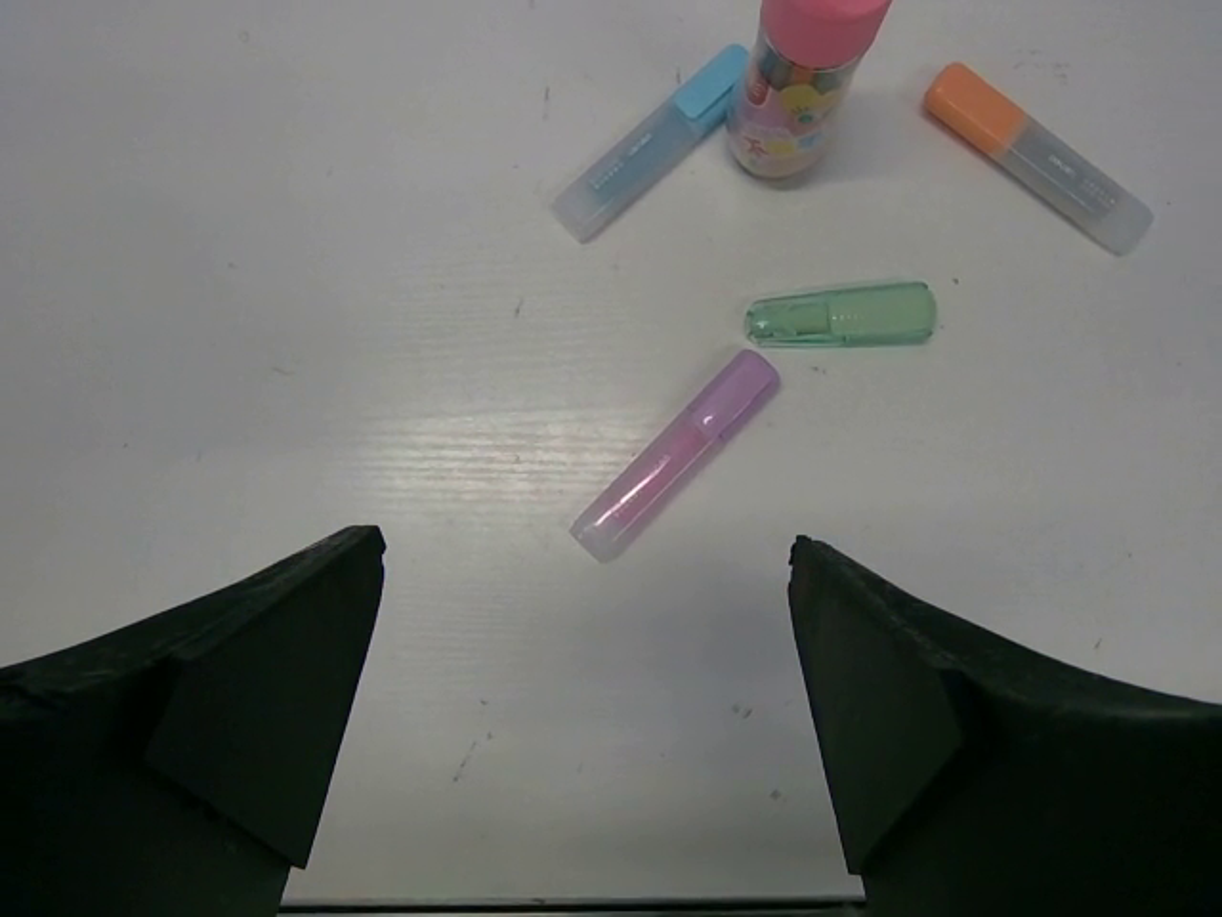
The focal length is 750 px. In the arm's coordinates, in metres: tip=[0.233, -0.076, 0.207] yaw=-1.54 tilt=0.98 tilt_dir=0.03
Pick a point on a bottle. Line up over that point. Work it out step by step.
Bottle: pixel (812, 42)
Spot straight below the gripper: (598, 544)
Offset right in the image ≈ 0.072 m
Offset up in the image ≈ 0.169 m
Image right, in the arm's axes = (cos(yaw), sin(yaw)) = (cos(-1.54), sin(-1.54)) = (0.031, -1.000)
Image up, in the arm's axes = (-sin(yaw), cos(yaw)) = (1.000, 0.031)
Move = offset right · image right + offset up · image up = 0.072 · (0.031, -1.000) + 0.169 · (1.000, 0.031) = (0.171, -0.067) m
Target = tip + move = (0.233, -0.076) + (0.171, -0.067) = (0.404, -0.143) m
Length of the move = √(0.171² + (-0.067)²) = 0.184 m
Lined up before the move (within 0.02 m)? 0.184 ≥ 0.02, so no
